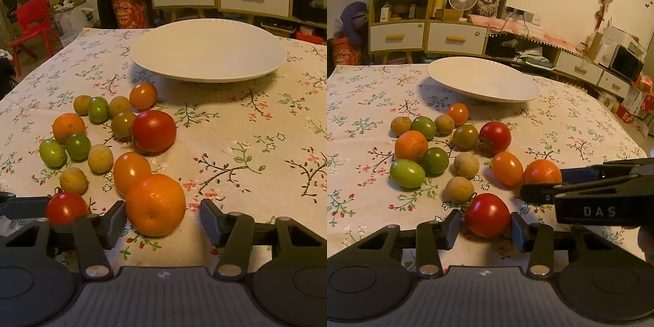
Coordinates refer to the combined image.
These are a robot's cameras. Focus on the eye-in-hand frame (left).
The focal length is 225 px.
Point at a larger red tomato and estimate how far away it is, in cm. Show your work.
Location: (154, 130)
Edge pixels: (131, 130), (176, 133)
Apparent span = √((176 - 131)² + (133 - 130)²) = 45 px
Actual span ≈ 4.0 cm
Depth = focal length × actual span / apparent span = 225 × 4.0 / 45 = 20.0 cm
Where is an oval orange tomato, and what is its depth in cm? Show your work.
Location: (132, 173)
Edge pixels: (114, 182), (144, 157)
Apparent span = √((144 - 114)² + (182 - 157)²) = 39 px
Actual span ≈ 3.1 cm
Depth = focal length × actual span / apparent span = 225 × 3.1 / 39 = 17.9 cm
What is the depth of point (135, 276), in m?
0.055
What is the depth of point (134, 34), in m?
0.441
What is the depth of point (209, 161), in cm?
19.0
